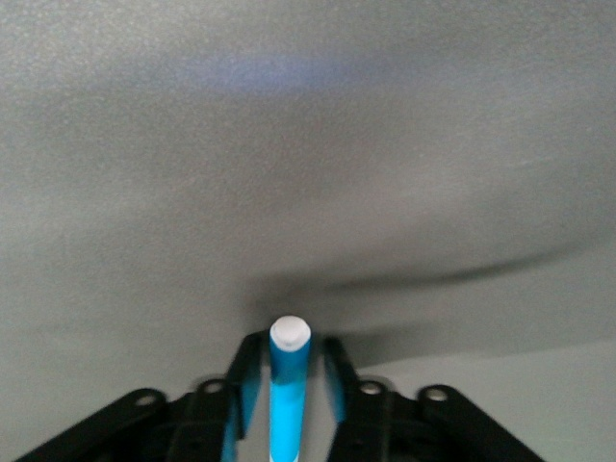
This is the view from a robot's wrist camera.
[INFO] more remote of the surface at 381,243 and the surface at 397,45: The surface at 381,243.
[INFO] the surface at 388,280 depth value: 13 centimetres.
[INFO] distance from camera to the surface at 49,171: 11 centimetres.
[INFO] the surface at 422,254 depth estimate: 12 centimetres.
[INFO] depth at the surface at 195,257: 13 centimetres.
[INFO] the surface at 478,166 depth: 11 centimetres.
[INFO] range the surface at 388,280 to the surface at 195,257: 7 centimetres.
